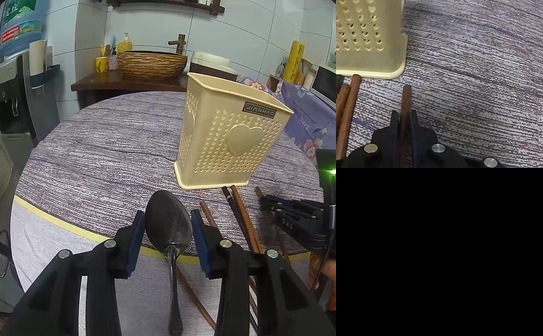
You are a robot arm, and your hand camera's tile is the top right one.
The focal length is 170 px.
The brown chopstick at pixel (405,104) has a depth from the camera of 133 mm.
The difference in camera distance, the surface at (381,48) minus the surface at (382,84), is -24 mm.
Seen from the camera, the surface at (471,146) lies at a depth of 126 mm.
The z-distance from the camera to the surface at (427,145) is 87 mm.
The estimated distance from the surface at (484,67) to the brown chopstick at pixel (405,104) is 87 mm.
